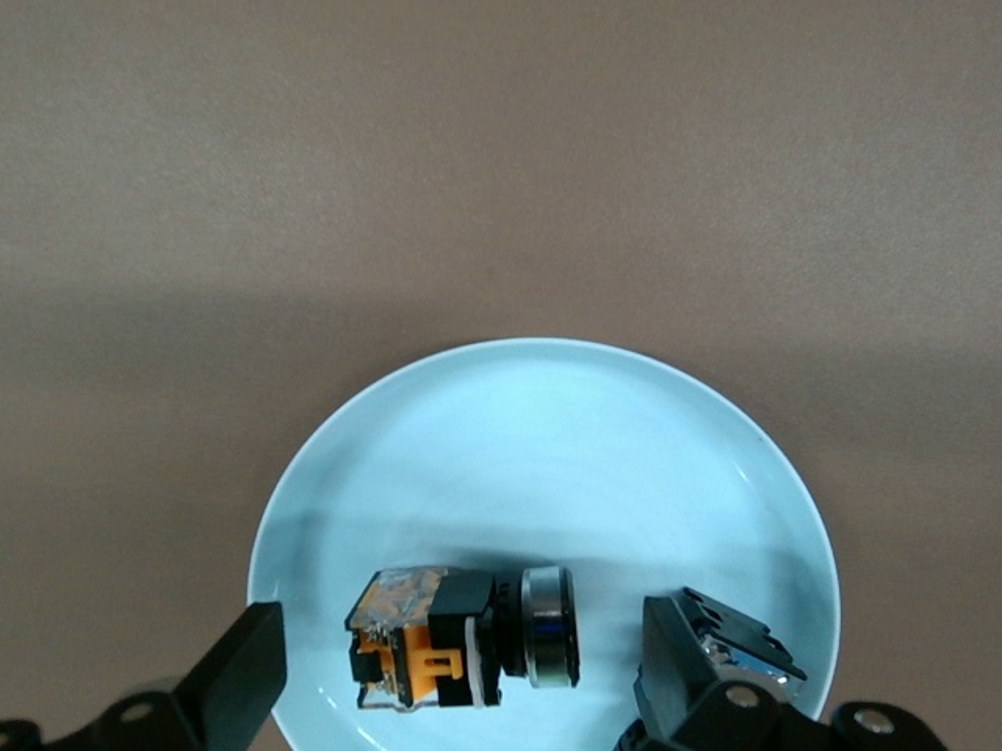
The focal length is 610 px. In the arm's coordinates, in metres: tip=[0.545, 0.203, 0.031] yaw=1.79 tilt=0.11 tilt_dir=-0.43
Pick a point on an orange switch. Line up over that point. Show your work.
Orange switch: at (461, 639)
Going straight down, the gripper lands at: (474, 582)
Error right in the picture ≈ -0.003 m
Error up in the picture ≈ -0.012 m
Picture right, in the arm's axes = (cos(yaw), sin(yaw)) = (cos(1.79), sin(1.79)) = (-0.217, 0.976)
Picture up, in the arm's axes = (-sin(yaw), cos(yaw)) = (-0.976, -0.217)
Move = error right · picture right + error up · picture up = -0.003 · (-0.217, 0.976) + (-0.012) · (-0.976, -0.217) = (0.012, 0.000) m
New position = tip + move = (0.545, 0.203) + (0.012, 0.000) = (0.557, 0.203) m
Distance to move = √(0.012² + 0.000²) = 0.012 m
Lined up to begin with (within 0.02 m)? 0.012 < 0.02, so yes
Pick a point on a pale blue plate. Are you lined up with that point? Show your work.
Pale blue plate: at (550, 456)
Going straight down, the gripper lands at: (474, 582)
Error right in the picture ≈ 0.022 m
Error up in the picture ≈ 0.031 m
Picture right, in the arm's axes = (cos(yaw), sin(yaw)) = (cos(1.79), sin(1.79)) = (-0.217, 0.976)
Picture up, in the arm's axes = (-sin(yaw), cos(yaw)) = (-0.976, -0.217)
Move = error right · picture right + error up · picture up = 0.022 · (-0.217, 0.976) + 0.031 · (-0.976, -0.217) = (-0.035, 0.015) m
New position = tip + move = (0.545, 0.203) + (-0.035, 0.015) = (0.510, 0.218) m
Distance to move = √((-0.035)² + 0.015²) = 0.038 m
Lined up (within 0.02 m)? 0.038 ≥ 0.02, so no
